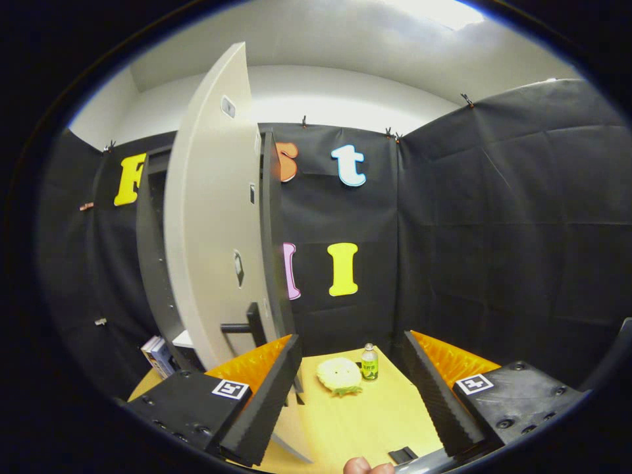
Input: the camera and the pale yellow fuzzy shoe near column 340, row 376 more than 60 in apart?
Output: No.
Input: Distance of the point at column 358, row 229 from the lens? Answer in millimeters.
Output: 1120 mm.
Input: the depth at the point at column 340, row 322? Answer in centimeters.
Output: 108.6 cm.
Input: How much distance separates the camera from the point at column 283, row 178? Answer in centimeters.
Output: 105.9 cm.
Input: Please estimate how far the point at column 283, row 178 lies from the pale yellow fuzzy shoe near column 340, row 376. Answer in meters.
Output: 1.039 m.
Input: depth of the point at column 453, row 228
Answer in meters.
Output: 0.800 m.
